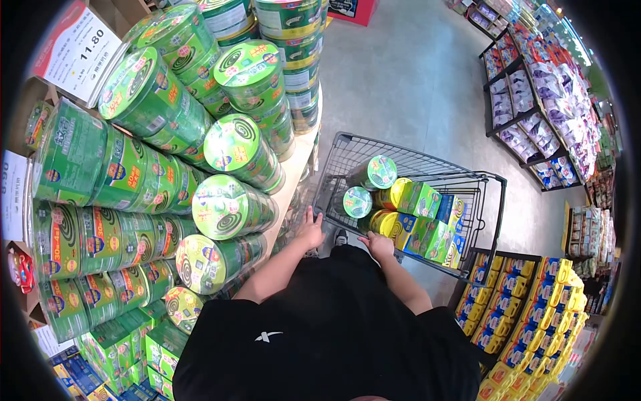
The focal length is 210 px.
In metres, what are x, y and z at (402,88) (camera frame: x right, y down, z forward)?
(0.788, -1.013, 1.526)

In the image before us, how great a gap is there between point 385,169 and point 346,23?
1.775 meters

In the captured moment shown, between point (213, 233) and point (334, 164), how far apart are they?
77.1 centimetres

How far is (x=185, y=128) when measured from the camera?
0.318 meters

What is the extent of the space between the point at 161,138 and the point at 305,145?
59.0 centimetres

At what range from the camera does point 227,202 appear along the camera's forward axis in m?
0.394

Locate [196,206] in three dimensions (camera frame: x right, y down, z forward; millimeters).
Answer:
(-254, 12, 386)

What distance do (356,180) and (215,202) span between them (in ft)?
2.198

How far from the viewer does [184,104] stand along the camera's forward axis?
28.8cm

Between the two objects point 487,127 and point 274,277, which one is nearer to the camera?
point 274,277

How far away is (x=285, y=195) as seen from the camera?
0.792 meters

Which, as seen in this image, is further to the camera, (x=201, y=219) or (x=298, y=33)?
(x=201, y=219)

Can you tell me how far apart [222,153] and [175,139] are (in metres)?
0.111

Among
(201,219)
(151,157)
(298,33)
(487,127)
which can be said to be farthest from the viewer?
(487,127)

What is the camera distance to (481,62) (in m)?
1.490

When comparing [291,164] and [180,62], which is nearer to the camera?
[180,62]

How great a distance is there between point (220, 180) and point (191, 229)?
21.5 cm

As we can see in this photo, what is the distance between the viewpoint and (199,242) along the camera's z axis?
38.2 centimetres

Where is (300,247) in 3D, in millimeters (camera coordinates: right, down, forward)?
(-42, 127, 556)

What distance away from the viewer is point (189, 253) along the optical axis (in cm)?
37.8

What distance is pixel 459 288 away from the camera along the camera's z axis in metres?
1.296

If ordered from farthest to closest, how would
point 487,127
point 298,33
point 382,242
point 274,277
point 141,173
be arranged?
point 487,127 → point 382,242 → point 274,277 → point 298,33 → point 141,173

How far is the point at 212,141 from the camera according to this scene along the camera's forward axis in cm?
39.8
